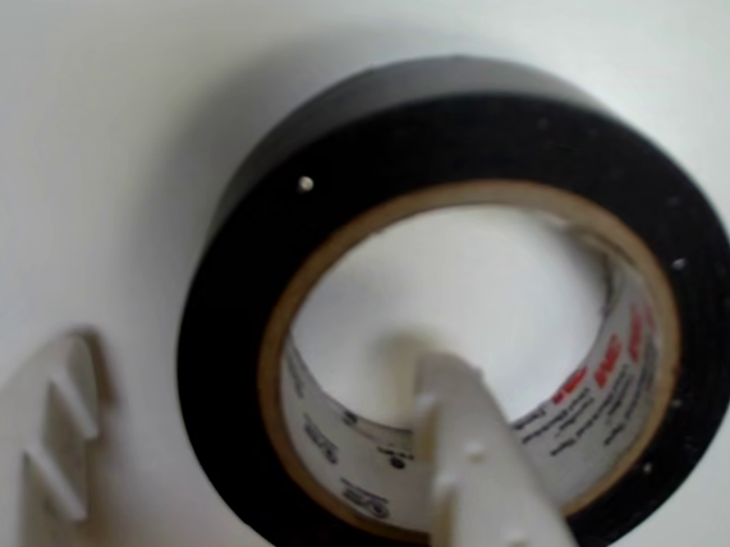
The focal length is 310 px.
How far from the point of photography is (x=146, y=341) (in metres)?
0.095

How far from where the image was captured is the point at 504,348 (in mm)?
99

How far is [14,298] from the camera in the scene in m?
0.090

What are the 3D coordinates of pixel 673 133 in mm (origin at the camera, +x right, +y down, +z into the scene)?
(87, -39, 89)

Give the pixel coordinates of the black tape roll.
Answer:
(476, 133)

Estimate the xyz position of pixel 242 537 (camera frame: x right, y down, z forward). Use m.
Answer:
(-0.045, 0.097, 0.111)

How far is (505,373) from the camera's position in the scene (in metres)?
0.101

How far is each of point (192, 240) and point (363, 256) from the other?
0.160ft

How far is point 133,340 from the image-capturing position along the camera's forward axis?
94mm

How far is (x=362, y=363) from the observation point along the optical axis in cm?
9.8

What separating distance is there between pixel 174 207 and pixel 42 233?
37 millimetres

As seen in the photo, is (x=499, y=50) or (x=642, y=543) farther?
(x=642, y=543)

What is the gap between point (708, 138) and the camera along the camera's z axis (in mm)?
89

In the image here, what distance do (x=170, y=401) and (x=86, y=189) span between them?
6.7cm

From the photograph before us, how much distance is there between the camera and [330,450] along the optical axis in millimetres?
89

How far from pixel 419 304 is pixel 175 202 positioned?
7.5cm
